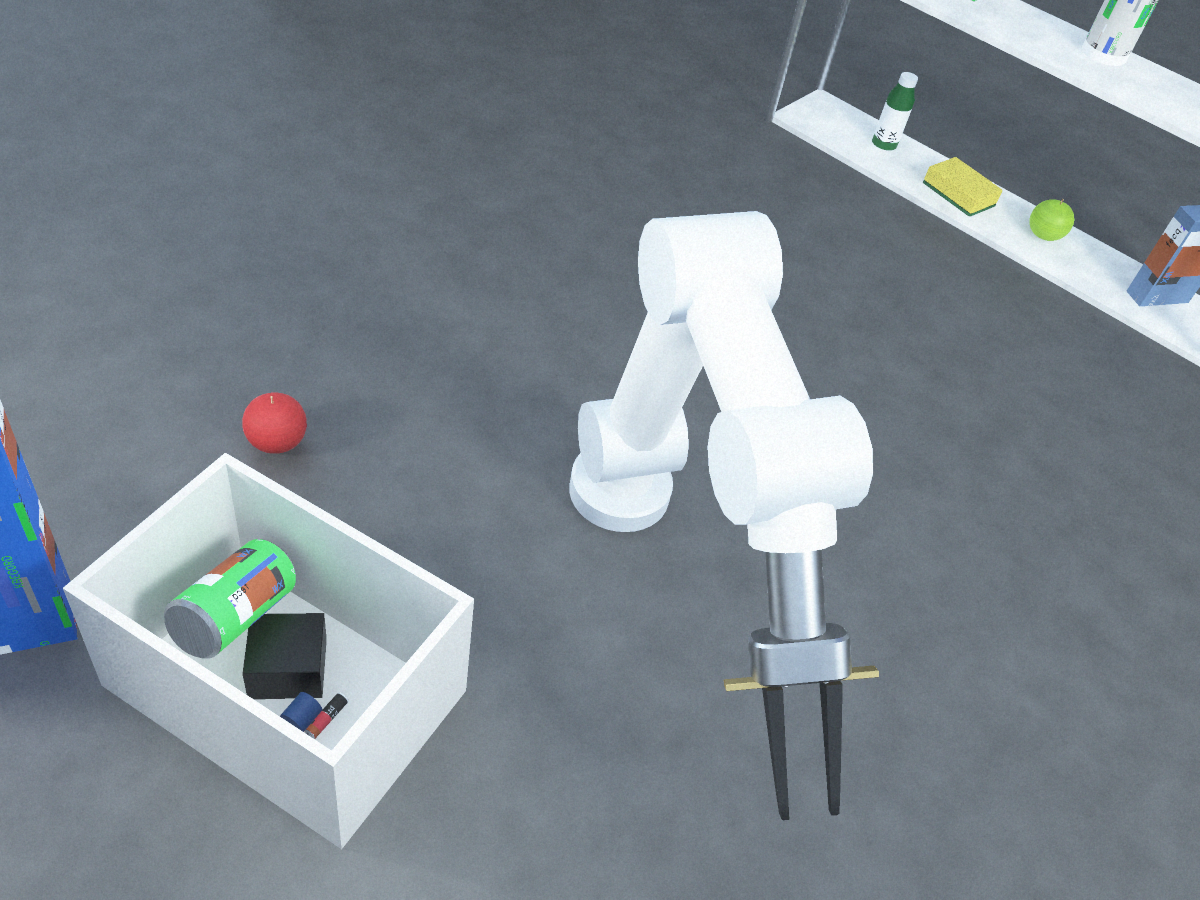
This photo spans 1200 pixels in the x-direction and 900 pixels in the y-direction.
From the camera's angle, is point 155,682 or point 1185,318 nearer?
point 155,682

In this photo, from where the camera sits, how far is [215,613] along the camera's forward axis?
1.006m

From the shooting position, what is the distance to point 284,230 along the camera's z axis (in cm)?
159.1

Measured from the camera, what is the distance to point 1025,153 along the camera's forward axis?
80.18 inches

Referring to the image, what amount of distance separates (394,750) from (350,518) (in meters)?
0.336

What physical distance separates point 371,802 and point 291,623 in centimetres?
19.8

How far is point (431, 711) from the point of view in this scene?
1054 millimetres

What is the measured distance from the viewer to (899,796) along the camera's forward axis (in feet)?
3.667

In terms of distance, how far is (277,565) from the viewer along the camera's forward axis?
1.080 m

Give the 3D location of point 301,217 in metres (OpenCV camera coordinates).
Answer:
(-0.445, -0.347, 1.617)

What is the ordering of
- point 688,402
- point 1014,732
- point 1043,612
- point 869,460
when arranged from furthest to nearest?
point 688,402 → point 1043,612 → point 1014,732 → point 869,460

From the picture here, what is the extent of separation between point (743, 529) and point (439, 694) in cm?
45.4

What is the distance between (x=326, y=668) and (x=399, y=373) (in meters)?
0.447

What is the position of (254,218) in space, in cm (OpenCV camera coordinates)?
(-51.0, -34.2, 160.0)

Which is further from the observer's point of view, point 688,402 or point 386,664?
point 688,402

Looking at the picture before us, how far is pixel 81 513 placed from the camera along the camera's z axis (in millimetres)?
1213

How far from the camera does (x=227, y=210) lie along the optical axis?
1604 millimetres
